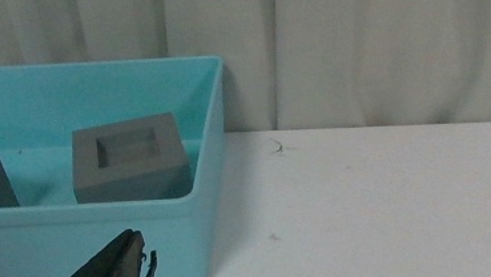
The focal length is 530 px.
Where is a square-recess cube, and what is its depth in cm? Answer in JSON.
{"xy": [131, 159], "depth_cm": 45.0}
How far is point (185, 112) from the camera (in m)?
0.580
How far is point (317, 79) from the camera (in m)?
0.578
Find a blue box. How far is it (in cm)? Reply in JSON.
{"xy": [9, 255], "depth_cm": 37.6}
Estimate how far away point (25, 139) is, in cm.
58.7
